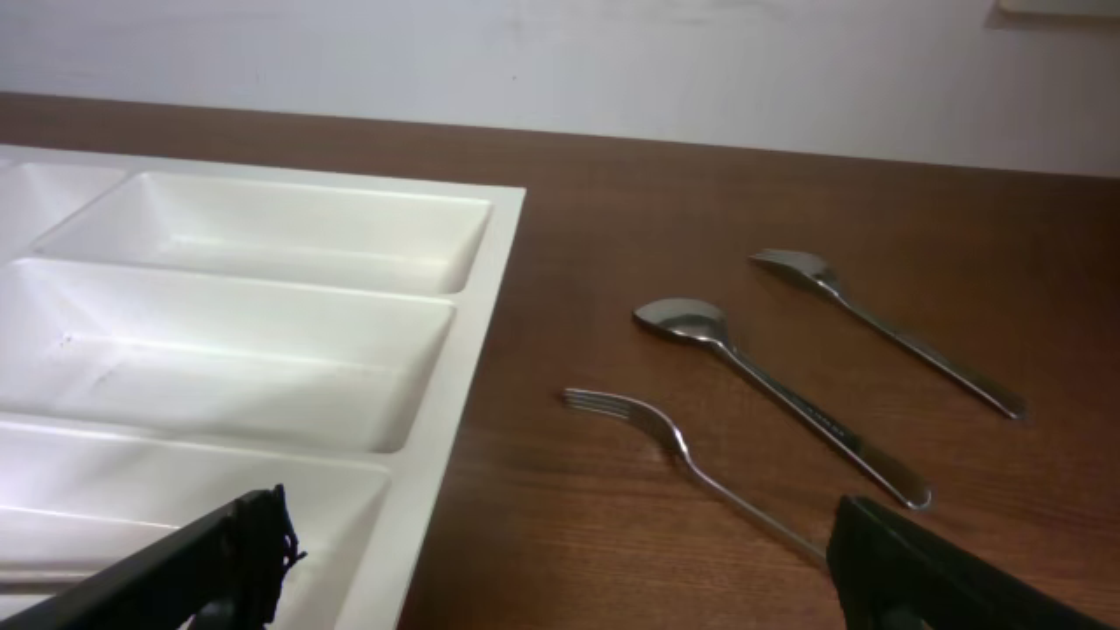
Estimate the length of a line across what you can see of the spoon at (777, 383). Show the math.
Physical size ≈ 17.8 cm
Edge pixels: (656, 301), (928, 486)
Apparent size = √((928 − 656)² + (486 − 301)²) = 329 px
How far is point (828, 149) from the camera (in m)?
0.577
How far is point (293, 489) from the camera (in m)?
0.227
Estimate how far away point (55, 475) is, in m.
0.233
